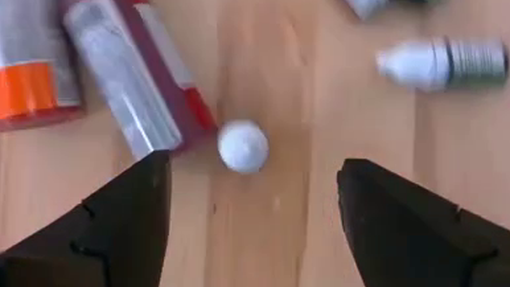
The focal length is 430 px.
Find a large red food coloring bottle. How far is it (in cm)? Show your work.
Position in the image: (112, 24)
Edges: (76, 47), (151, 5)
Size in the image = sqrt((151 - 76)^2 + (47 - 5)^2) = 86 px
Physical size ≈ 3.3 cm
Distance = focal length * physical size / size in the image = 430 * 3.3 / 86 = 16.5 cm
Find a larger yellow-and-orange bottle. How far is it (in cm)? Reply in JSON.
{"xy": [24, 53], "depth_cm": 16.2}
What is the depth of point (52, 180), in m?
0.19
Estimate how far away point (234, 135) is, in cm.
15.0
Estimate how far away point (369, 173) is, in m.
0.09
